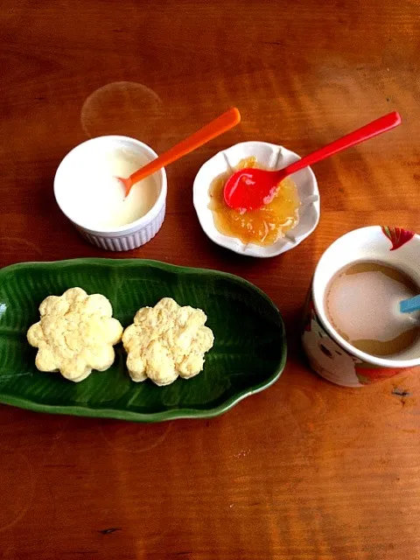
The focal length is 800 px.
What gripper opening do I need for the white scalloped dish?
9.0 cm.
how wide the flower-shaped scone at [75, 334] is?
6.2 cm.
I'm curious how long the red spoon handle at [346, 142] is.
8.5 cm.
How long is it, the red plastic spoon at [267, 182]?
13.6 cm.
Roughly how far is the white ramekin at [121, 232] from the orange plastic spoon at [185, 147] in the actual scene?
6.9 cm.
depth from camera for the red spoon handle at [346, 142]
52.1 cm.
